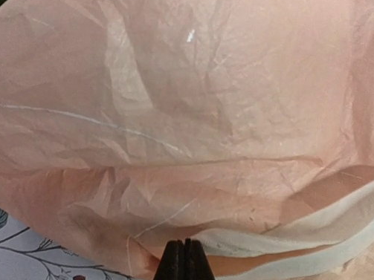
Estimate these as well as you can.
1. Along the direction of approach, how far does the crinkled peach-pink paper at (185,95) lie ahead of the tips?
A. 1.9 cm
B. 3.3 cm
A
